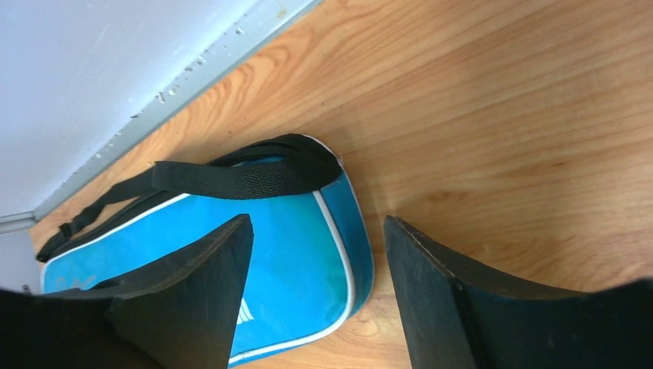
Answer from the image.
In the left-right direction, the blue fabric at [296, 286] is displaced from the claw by 0.008 metres to the left.
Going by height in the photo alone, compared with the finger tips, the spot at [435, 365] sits lower.
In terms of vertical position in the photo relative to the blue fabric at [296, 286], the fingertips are further up.
